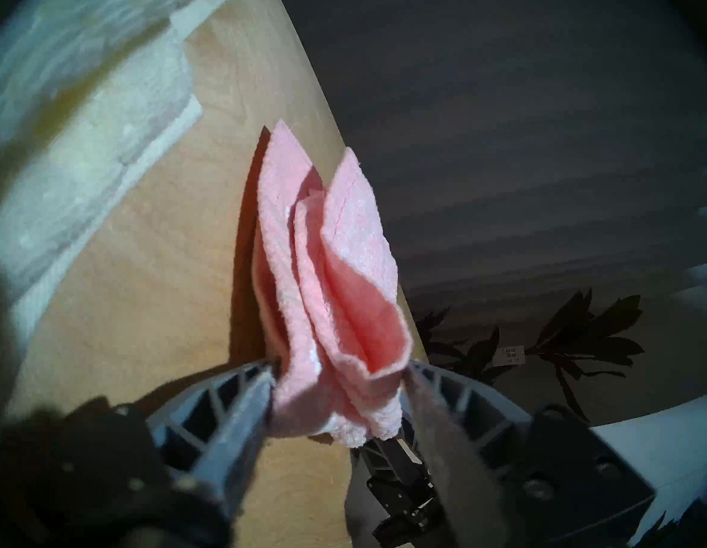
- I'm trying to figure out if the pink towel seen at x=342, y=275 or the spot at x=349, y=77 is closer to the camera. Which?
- The pink towel seen at x=342, y=275
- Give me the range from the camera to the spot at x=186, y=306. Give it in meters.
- 0.100 m
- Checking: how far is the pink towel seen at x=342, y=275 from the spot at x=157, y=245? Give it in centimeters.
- 7.0 cm
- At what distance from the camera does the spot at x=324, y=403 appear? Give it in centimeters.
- 11.0 cm
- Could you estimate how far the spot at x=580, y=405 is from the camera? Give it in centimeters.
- 102.0 cm
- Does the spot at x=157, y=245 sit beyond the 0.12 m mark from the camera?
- No
